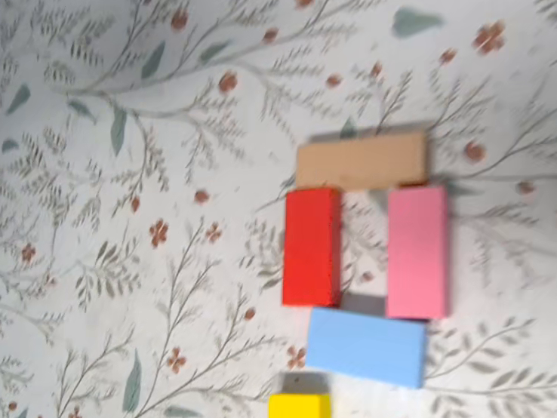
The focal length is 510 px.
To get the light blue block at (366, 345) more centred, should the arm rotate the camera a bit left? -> No
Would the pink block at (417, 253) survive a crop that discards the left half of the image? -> Yes
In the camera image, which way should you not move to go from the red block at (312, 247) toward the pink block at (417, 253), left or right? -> Left
